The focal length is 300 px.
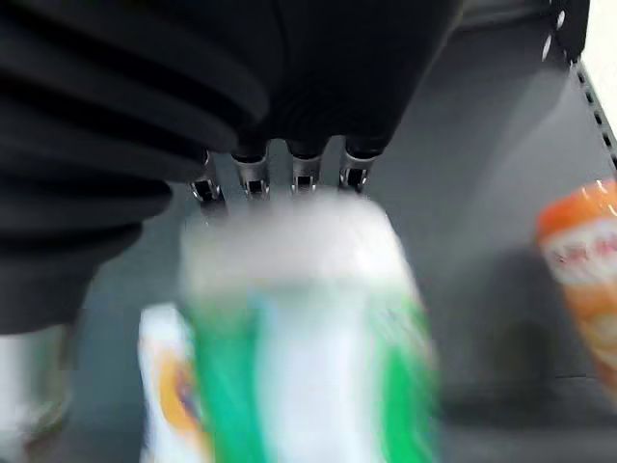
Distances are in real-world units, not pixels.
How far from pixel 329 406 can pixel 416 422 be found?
4.5 centimetres

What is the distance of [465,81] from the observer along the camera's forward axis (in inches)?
13.57

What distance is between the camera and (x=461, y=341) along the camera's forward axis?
0.948 feet

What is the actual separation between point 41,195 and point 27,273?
0.02m

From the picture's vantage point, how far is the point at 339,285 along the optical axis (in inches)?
3.82

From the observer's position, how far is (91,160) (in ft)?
0.20

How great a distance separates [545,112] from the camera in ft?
1.05

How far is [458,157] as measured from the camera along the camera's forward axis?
32.8 cm

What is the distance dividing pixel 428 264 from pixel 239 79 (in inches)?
11.73

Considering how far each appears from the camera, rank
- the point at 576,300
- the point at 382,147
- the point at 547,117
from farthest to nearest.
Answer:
the point at 547,117, the point at 576,300, the point at 382,147

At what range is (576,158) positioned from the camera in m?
0.31

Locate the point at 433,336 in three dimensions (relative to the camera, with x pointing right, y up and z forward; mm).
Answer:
(135, -86, 295)

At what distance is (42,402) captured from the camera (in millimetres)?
113

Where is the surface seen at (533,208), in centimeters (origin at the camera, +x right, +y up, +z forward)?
(23.9, 3.8, 30.3)

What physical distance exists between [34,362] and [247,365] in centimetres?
7.0

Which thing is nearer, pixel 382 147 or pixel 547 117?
pixel 382 147

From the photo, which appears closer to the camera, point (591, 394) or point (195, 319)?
point (195, 319)

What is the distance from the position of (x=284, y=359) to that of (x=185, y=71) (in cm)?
8.1

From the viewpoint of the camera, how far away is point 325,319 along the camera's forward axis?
3.74 inches

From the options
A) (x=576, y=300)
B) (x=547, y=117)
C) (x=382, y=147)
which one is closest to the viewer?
(x=382, y=147)

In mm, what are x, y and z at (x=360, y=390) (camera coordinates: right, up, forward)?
(23, -50, 106)

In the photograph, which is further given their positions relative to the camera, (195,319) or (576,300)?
(576,300)

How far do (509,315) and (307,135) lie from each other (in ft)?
0.99
